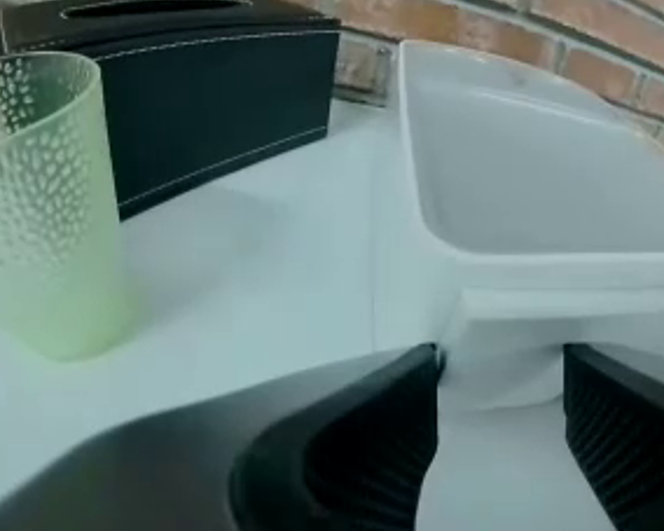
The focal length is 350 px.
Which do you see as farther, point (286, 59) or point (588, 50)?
point (588, 50)

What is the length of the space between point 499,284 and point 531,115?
0.14m

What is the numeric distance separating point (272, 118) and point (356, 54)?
0.14 meters

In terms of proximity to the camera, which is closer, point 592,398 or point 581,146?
point 592,398

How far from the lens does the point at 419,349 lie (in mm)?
101

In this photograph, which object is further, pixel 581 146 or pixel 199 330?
pixel 199 330

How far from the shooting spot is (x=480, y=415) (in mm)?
132

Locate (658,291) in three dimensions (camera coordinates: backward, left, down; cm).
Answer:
(-8.2, -10.1, 1.5)

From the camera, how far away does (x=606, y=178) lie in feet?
0.34

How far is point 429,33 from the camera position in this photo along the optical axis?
27.7 centimetres

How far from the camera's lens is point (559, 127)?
0.525 feet

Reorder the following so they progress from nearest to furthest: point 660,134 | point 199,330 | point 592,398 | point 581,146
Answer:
point 592,398, point 581,146, point 199,330, point 660,134

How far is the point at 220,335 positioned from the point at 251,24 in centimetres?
16.1

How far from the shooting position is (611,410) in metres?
0.07

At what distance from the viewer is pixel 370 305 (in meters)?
0.17

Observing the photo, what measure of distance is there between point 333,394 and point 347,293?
0.10 metres

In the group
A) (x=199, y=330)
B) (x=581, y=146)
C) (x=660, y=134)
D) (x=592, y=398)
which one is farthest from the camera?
(x=660, y=134)

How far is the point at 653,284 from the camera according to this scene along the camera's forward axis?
82 millimetres

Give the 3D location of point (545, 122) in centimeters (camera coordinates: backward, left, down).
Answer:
(-16.2, -11.7, -8.0)

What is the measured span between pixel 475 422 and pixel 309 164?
0.19 meters

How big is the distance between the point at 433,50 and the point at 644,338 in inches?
9.75

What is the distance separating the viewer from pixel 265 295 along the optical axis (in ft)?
0.58

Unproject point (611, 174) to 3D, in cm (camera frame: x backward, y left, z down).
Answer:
(-10.7, -10.9, -3.3)
